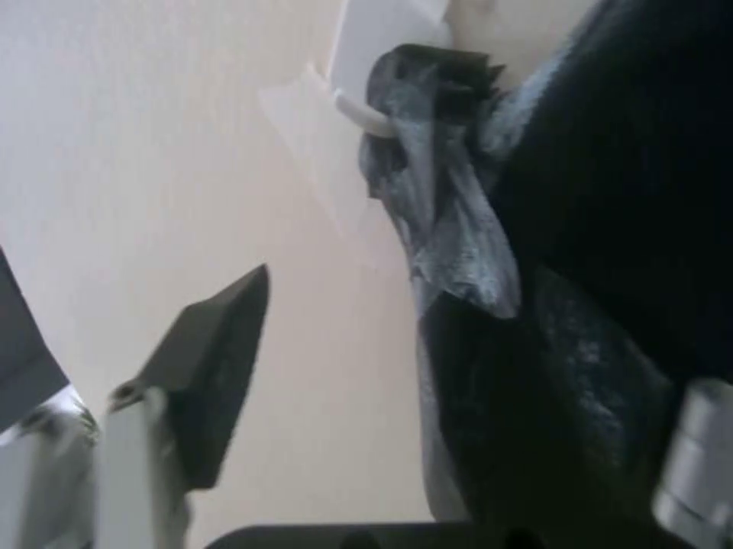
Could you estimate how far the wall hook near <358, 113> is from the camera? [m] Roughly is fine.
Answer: Somewhere near 0.14 metres.
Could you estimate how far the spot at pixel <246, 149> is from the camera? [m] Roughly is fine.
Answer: Somewhere near 0.26 metres.
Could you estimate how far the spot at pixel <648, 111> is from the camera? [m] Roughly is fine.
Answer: Somewhere near 0.09 metres.
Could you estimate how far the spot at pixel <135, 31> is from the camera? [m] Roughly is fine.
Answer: Somewhere near 0.29 metres.
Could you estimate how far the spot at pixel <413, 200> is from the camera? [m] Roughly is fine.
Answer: Somewhere near 0.13 metres.
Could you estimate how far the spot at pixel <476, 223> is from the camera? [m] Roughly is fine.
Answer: Somewhere near 0.12 metres.
